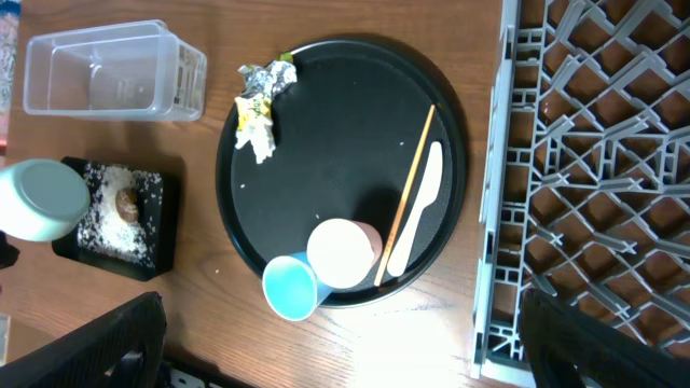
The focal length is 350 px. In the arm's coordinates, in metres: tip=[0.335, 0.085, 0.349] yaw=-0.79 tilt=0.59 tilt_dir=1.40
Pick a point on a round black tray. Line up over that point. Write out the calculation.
Round black tray: pixel (348, 113)
Where the gripper would land: (449, 233)
Gap right in the picture ≈ -0.131 m
Gap up in the picture ≈ 0.158 m
Picture right, in the arm's axes = (cos(yaw), sin(yaw)) = (cos(-0.79), sin(-0.79)) = (0.704, -0.710)
Picture up, in the arm's axes = (-sin(yaw), cos(yaw)) = (0.710, 0.704)
Move = gap right * picture right + gap up * picture up = -0.131 * (0.704, -0.710) + 0.158 * (0.710, 0.704) = (0.020, 0.204) m
Goal = tip + move = (0.335, 0.085) + (0.020, 0.204) = (0.355, 0.289) m
Length of the move = sqrt(0.020^2 + 0.204^2) = 0.205 m
Already lined up (within 0.02 m)? 0.205 >= 0.02, so no
